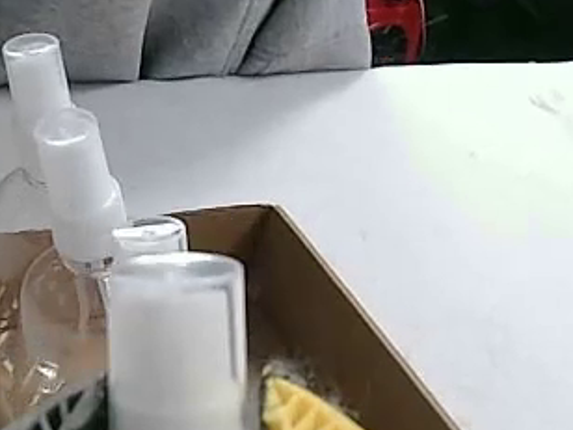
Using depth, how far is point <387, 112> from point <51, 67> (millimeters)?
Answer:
About 363 millimeters.
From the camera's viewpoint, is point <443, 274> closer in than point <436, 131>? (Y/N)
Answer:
Y.
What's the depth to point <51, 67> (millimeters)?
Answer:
About 247 millimeters.
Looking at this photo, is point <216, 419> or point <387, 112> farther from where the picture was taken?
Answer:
Point <387, 112>.
